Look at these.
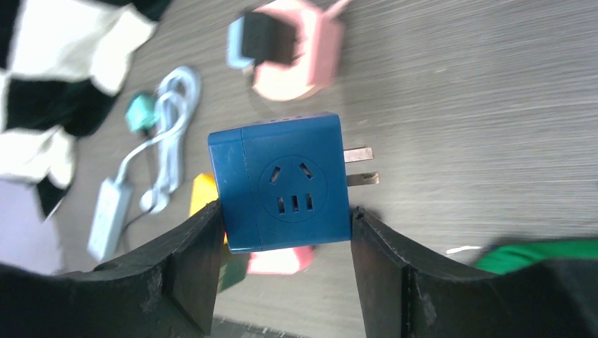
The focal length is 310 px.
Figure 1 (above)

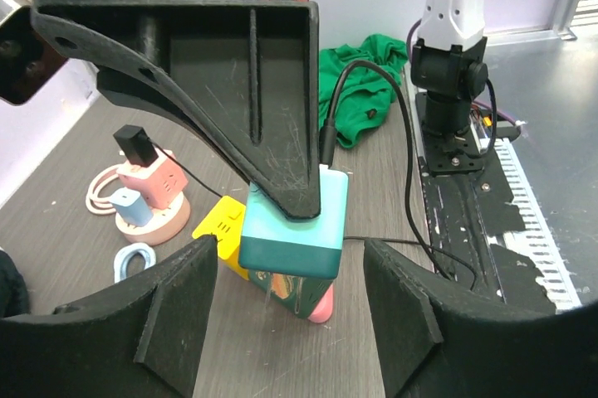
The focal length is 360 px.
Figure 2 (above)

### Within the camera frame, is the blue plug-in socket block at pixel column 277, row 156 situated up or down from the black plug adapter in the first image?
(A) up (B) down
B

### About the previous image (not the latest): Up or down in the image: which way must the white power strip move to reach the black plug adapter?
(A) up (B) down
A

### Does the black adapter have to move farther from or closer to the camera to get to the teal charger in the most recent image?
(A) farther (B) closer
B

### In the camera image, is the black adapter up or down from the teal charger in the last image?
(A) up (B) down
A

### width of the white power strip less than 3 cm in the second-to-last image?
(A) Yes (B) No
B

